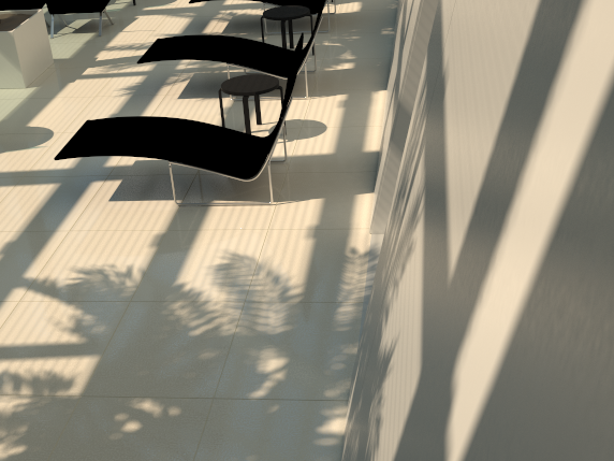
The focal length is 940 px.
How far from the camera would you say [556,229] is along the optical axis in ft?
3.91

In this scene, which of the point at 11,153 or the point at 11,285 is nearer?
the point at 11,285

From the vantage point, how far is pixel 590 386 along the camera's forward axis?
35.4 inches

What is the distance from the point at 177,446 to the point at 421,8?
3371 mm

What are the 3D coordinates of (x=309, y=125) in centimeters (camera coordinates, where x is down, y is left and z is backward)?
(-102, -3, -958)

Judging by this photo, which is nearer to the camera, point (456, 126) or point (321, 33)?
point (456, 126)

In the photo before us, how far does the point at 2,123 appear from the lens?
1023cm

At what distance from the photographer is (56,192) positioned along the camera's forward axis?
8433mm

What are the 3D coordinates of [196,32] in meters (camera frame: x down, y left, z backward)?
(-2.59, 1.47, -13.04)

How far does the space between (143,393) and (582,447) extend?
4909 mm

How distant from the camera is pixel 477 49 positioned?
252 cm

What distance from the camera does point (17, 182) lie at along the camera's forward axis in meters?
8.71

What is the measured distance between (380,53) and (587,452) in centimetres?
1104

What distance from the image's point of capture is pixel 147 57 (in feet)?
34.3

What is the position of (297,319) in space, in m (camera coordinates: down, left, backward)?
(0.60, 0.06, -6.23)

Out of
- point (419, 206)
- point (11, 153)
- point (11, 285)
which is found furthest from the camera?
point (11, 153)

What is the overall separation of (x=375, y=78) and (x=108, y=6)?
5.67 metres

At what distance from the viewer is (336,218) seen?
24.9 ft

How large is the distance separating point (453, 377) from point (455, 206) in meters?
0.62

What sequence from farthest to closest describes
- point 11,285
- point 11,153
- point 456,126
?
point 11,153 > point 11,285 > point 456,126

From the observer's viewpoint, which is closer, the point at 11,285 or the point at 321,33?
the point at 11,285

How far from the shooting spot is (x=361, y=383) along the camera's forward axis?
14.7 feet

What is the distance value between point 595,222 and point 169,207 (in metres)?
7.13
